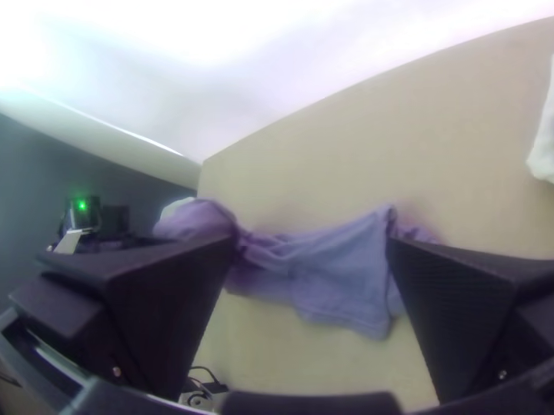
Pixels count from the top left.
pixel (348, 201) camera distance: 39.9 cm
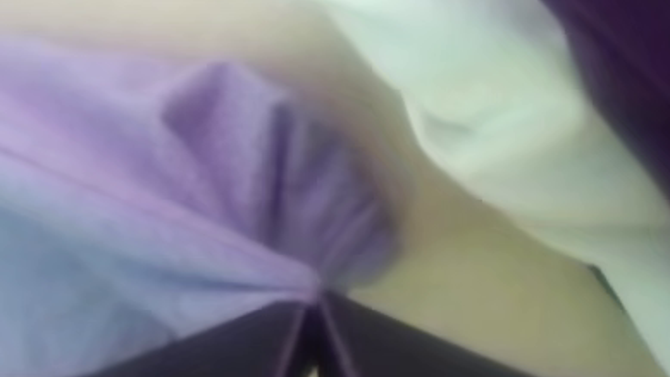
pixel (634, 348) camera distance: 17.6 cm
